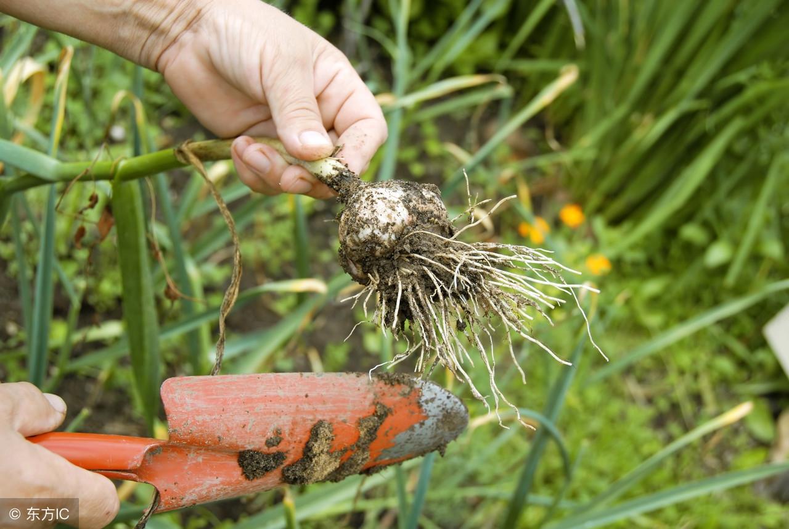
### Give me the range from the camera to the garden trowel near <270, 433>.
45.0 centimetres from the camera.

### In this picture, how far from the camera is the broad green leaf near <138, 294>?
Maybe 51.0 centimetres.

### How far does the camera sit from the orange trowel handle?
Estimated at 41.8 centimetres.

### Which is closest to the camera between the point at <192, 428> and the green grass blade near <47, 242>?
The point at <192, 428> is the nearer one.

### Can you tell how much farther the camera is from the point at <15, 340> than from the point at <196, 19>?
Roughly 17.5 centimetres farther from the camera.

